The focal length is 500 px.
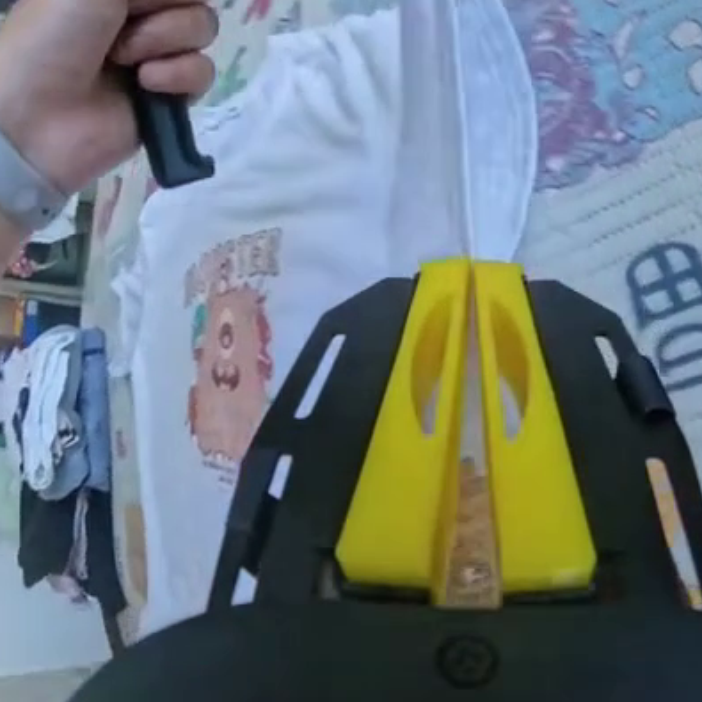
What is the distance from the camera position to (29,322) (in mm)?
2207

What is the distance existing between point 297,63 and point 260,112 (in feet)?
0.21

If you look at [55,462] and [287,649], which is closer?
[287,649]

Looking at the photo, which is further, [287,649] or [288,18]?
[288,18]

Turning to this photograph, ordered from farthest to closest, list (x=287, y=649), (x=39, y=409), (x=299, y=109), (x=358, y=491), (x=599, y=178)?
(x=39, y=409)
(x=299, y=109)
(x=599, y=178)
(x=358, y=491)
(x=287, y=649)

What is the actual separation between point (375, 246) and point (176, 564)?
0.49 meters

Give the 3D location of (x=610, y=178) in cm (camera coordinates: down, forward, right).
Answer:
(-7.9, 19.9, 11.8)

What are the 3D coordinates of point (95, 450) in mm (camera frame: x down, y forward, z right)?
(175, 817, -440)

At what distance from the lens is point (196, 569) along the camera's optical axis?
0.54 meters

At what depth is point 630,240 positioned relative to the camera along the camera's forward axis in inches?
7.60

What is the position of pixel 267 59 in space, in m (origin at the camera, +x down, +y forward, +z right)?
(-0.288, 0.457, -0.098)

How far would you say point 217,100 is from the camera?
539mm

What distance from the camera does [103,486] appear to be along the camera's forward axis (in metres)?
0.82

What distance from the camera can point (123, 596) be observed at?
0.83 metres

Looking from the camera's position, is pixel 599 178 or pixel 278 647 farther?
pixel 599 178

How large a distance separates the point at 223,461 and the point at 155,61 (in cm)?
37.0

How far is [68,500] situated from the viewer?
0.83m

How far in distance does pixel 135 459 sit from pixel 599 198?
705mm

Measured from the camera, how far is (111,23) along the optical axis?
0.14 metres

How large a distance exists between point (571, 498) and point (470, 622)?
25 millimetres

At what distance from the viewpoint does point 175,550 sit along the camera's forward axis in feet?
1.94

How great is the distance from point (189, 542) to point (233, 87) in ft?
1.65

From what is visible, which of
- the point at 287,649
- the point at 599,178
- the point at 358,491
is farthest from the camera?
the point at 599,178
